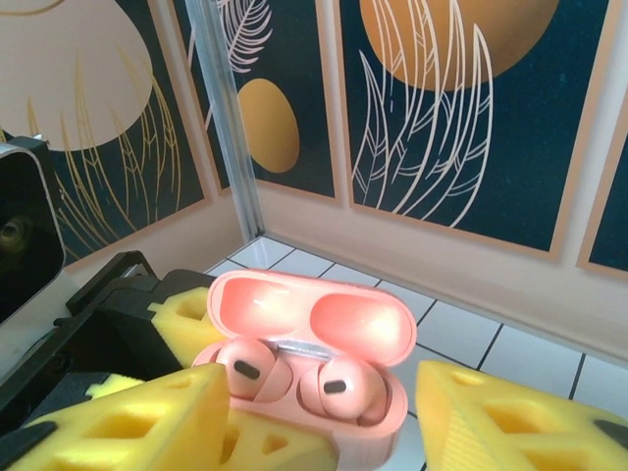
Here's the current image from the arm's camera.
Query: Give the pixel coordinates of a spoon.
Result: not in frame
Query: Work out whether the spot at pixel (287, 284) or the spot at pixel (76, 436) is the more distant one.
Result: spot at pixel (287, 284)
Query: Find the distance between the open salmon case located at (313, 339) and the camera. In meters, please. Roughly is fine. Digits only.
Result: 0.11
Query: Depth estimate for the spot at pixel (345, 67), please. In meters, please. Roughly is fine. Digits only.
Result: 0.56
